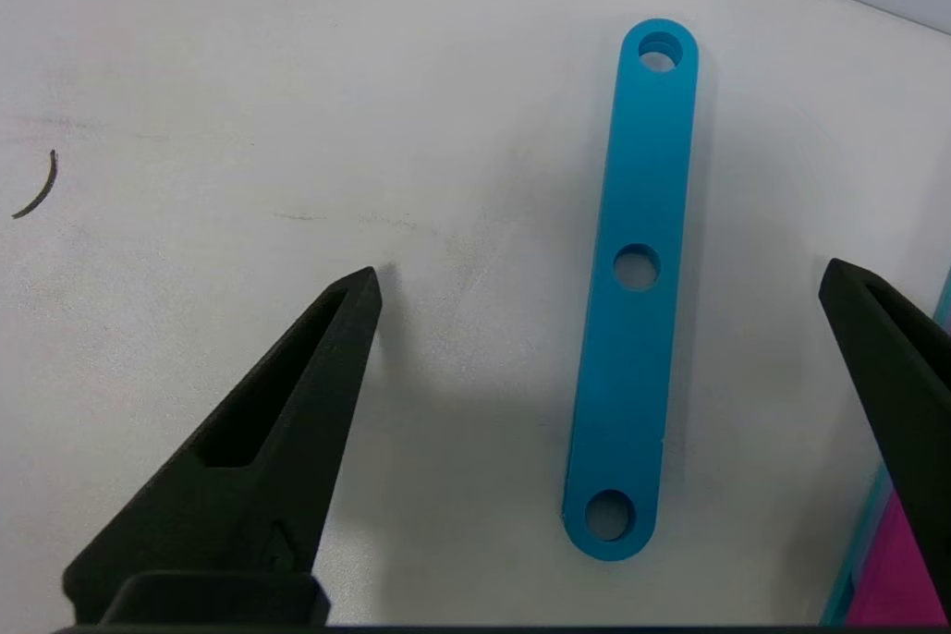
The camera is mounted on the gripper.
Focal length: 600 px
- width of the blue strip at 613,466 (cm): 1.8
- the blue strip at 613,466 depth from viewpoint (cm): 11.7
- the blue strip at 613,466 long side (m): 0.118
